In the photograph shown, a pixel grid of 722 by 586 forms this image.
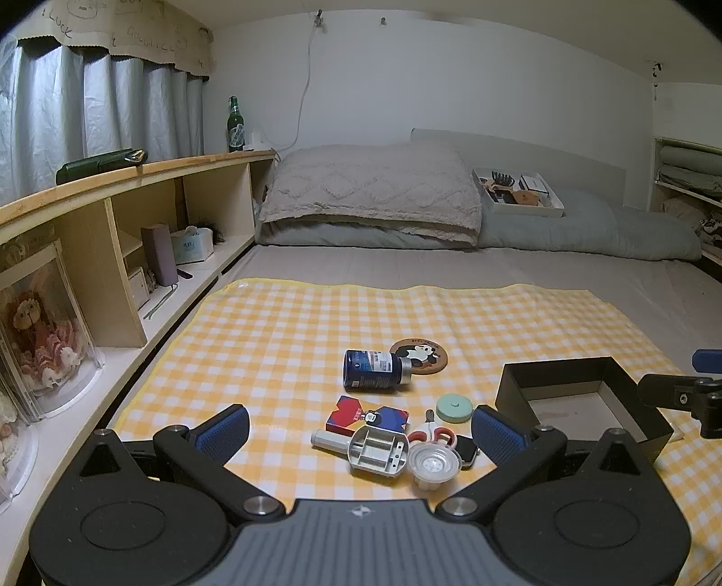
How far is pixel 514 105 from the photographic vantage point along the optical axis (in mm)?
1103

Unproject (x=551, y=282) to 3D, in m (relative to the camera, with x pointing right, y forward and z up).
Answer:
(0.545, 0.844, 0.135)

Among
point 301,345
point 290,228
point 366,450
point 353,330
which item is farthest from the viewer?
point 290,228

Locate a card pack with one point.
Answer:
(368,417)

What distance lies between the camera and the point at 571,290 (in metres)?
0.804

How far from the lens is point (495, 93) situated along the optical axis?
3.552ft

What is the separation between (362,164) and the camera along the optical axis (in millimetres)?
993

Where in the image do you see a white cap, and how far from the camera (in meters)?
[434, 464], 0.319 meters

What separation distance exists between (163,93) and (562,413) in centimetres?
138.4

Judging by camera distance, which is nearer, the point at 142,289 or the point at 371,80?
the point at 142,289

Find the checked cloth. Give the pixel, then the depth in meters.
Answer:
(316,325), 0.629 meters

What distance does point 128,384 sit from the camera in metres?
0.445

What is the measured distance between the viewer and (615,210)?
1.098 m

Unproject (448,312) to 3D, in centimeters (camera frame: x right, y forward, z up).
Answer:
(18.7, 69.3, 3.7)

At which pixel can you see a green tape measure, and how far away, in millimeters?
[455, 408], 427 millimeters

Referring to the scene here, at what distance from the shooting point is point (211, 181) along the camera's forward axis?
96.1 centimetres

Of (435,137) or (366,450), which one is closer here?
(366,450)

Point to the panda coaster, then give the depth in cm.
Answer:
(420,356), 54.7 cm

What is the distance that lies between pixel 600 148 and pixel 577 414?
1524 mm

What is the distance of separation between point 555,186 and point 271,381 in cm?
148.2

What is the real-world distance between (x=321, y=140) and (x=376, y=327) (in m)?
0.977

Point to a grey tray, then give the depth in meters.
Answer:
(379, 452), 0.340 meters

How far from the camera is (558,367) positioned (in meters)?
0.420
